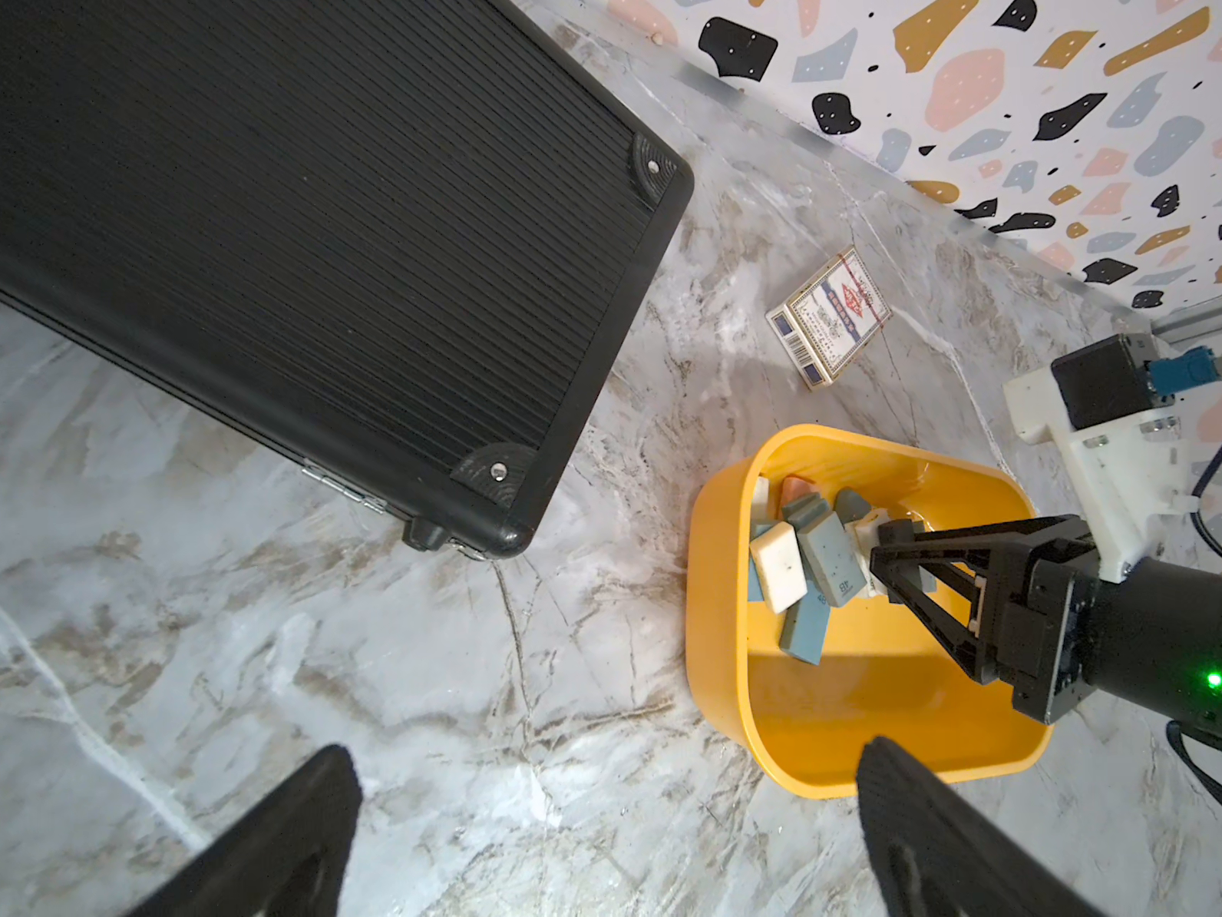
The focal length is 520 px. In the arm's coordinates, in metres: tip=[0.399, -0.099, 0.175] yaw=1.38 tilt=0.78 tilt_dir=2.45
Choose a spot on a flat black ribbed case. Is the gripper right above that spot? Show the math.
Flat black ribbed case: pixel (238, 235)
Going straight down, the gripper lands at: (459, 659)
Gap right in the image ≈ -0.090 m
Gap up in the image ≈ 0.137 m
Image right, in the arm's axes = (cos(yaw), sin(yaw)) = (cos(1.38), sin(1.38)) = (0.190, 0.982)
Image up, in the arm's axes = (-sin(yaw), cos(yaw)) = (-0.982, 0.190)
Move = gap right · image right + gap up · image up = -0.090 · (0.190, 0.982) + 0.137 · (-0.982, 0.190) = (-0.152, -0.062) m
Goal = tip + move = (0.399, -0.099) + (-0.152, -0.062) = (0.247, -0.161) m
Length of the move = √((-0.152)² + (-0.062)²) = 0.164 m
Lined up (within 0.02 m)? 0.164 ≥ 0.02, so no
